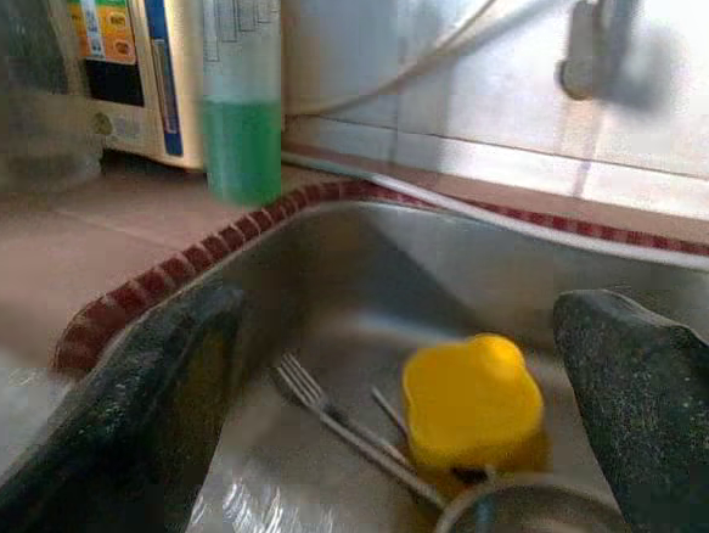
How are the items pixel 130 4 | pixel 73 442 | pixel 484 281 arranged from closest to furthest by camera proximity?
pixel 73 442
pixel 130 4
pixel 484 281

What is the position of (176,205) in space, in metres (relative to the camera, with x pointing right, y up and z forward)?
(-0.141, 0.049, 0.388)

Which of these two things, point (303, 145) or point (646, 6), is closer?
point (646, 6)

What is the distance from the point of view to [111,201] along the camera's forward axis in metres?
0.39

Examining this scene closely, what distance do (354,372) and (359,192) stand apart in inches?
6.51

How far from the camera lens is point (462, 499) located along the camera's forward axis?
321 mm

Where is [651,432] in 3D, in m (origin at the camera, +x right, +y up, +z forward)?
(0.043, -0.024, 0.070)

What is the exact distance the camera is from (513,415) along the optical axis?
1.169 feet

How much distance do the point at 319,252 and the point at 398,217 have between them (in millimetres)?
79

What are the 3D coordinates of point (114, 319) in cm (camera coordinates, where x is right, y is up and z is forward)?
(-12.9, -2.8, 26.4)

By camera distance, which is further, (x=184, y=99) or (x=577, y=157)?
(x=577, y=157)

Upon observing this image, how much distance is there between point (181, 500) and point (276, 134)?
347 millimetres

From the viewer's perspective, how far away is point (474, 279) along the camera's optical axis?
442 mm

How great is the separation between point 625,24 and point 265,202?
32.5 centimetres

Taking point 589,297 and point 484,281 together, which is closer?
point 589,297

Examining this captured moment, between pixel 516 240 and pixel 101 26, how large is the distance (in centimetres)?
37.3

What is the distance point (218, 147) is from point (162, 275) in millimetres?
122

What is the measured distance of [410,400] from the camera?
366 millimetres

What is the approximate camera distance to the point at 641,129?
41.8 cm

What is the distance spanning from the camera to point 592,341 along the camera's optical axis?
87 mm

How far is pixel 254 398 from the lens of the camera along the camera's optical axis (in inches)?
15.56

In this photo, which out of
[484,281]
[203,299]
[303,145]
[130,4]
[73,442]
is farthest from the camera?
[303,145]

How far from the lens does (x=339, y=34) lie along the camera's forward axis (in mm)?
488
